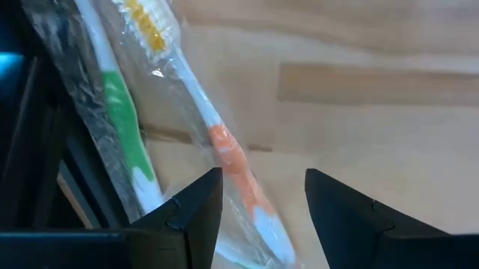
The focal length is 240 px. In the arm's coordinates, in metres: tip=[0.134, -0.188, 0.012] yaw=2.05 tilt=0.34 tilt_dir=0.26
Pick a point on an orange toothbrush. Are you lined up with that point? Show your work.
Orange toothbrush: at (225, 158)
Going straight down, the gripper lands at: (263, 166)
Error right in the image ≈ -0.017 m
Error up in the image ≈ 0.006 m
Image right, in the arm's axes = (cos(yaw), sin(yaw)) = (cos(2.05), sin(2.05)) = (-0.461, 0.887)
Image up, in the arm's axes = (-sin(yaw), cos(yaw)) = (-0.887, -0.461)
Move = error right * image right + error up * image up = -0.017 * (-0.461, 0.887) + 0.006 * (-0.887, -0.461) = (0.003, -0.018) m
Target = tip + move = (0.134, -0.188) + (0.003, -0.018) = (0.137, -0.206) m
Distance to move = sqrt(0.003^2 + (-0.018)^2) = 0.018 m
Lined up (within 0.02 m)? 0.018 < 0.02, so yes
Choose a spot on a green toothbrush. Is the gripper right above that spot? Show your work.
Green toothbrush: at (120, 112)
Going straight down, the gripper lands at: (263, 166)
Error right in the image ≈ -0.061 m
Error up in the image ≈ 0.027 m
Image right, in the arm's axes = (cos(yaw), sin(yaw)) = (cos(2.05), sin(2.05)) = (-0.461, 0.887)
Image up, in the arm's axes = (-sin(yaw), cos(yaw)) = (-0.887, -0.461)
Move = error right * image right + error up * image up = -0.061 * (-0.461, 0.887) + 0.027 * (-0.887, -0.461) = (0.004, -0.067) m
Target = tip + move = (0.134, -0.188) + (0.004, -0.067) = (0.138, -0.255) m
Distance to move = sqrt(0.004^2 + (-0.067)^2) = 0.067 m
Lined up (within 0.02 m)? 0.067 >= 0.02, so no
